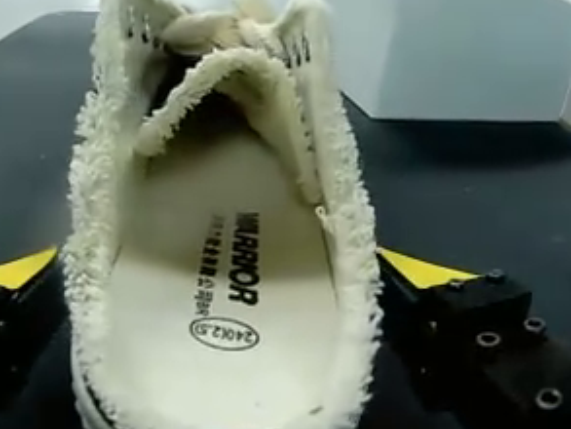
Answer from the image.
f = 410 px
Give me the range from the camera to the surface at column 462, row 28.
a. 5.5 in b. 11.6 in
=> b
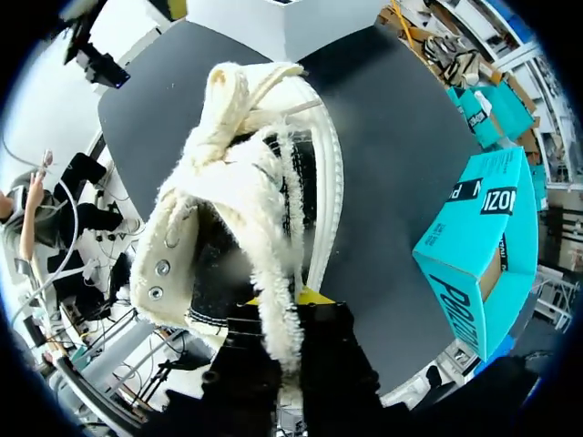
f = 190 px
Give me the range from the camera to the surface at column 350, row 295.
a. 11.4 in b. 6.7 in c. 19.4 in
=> a
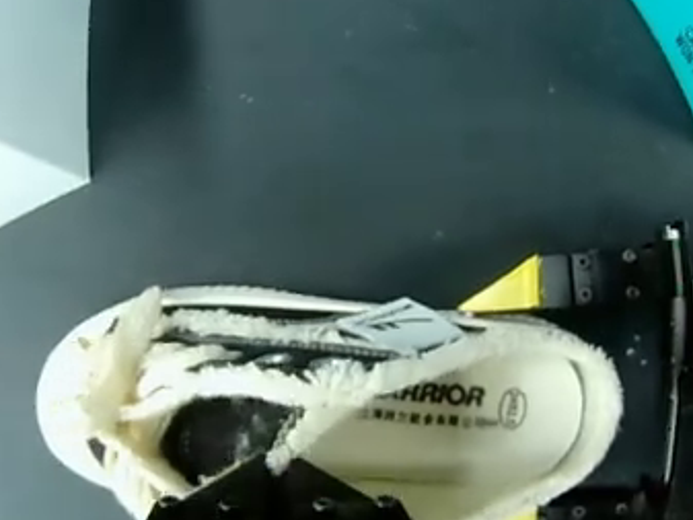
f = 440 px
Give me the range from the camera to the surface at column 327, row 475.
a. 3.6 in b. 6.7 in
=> a
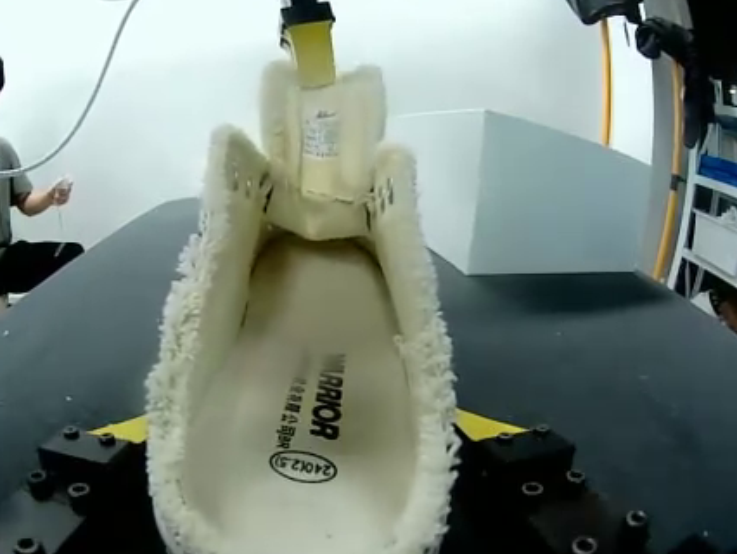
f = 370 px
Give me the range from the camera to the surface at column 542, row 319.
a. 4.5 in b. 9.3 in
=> b
